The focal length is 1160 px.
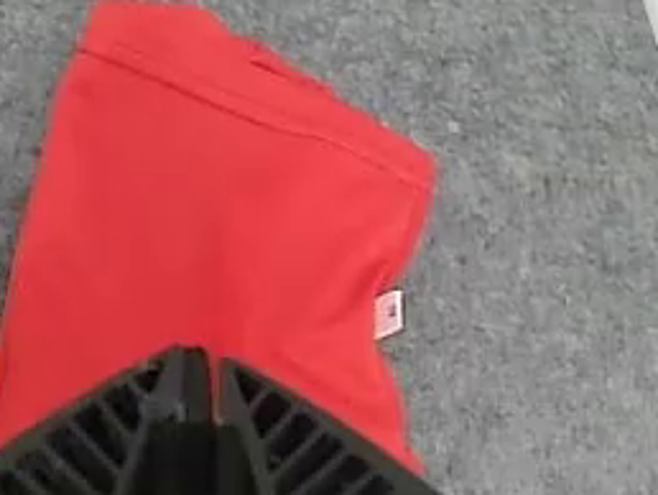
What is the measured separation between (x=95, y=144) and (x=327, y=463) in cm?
25.9

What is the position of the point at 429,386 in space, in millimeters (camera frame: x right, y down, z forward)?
(38, 52, 441)

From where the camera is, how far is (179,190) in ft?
1.202

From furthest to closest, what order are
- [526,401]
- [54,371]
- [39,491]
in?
[526,401]
[54,371]
[39,491]

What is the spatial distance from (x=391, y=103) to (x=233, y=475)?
0.364 meters

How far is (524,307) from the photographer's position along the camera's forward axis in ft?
1.565

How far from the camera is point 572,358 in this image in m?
0.481

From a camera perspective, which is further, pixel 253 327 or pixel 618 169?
pixel 618 169

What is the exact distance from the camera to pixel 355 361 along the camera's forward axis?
370 mm

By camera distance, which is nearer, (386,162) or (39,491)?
(39,491)

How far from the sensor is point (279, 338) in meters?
0.363

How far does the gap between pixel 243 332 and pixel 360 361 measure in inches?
1.56

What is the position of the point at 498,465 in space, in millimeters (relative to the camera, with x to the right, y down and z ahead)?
(63, 81, 442)

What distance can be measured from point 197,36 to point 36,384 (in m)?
0.129

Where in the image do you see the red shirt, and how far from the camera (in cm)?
(218, 223), 36.7 cm

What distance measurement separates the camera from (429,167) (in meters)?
0.405

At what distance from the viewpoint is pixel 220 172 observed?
1.220 feet

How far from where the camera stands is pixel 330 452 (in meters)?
0.121
